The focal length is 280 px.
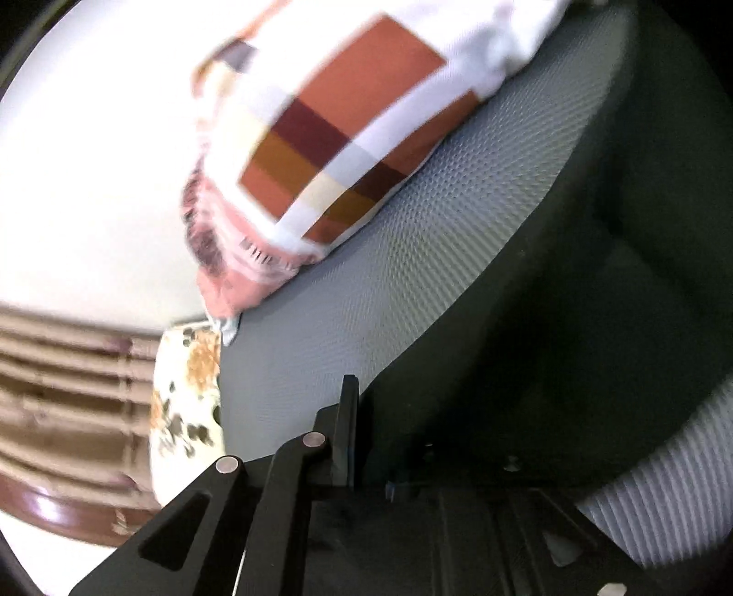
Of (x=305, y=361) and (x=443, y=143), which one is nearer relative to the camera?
(x=443, y=143)

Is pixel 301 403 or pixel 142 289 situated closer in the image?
pixel 301 403

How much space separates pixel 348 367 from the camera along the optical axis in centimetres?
24.8

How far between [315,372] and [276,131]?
0.230m

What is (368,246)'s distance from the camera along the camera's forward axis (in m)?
0.247

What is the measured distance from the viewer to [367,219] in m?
0.233

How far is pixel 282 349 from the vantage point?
1.181ft

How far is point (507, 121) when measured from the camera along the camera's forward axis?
0.476 feet

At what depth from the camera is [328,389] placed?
26.6cm

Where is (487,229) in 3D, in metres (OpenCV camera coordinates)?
(0.076, -0.051, 0.158)

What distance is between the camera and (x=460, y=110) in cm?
14.6

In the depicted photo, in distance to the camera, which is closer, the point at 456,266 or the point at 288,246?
the point at 456,266

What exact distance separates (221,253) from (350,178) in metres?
0.214

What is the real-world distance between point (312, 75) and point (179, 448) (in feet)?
2.846

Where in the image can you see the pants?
[572,275]

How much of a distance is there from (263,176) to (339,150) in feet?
0.223

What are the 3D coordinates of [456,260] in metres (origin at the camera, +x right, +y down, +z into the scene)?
(0.059, -0.033, 0.176)

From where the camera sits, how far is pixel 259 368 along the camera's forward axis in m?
0.420
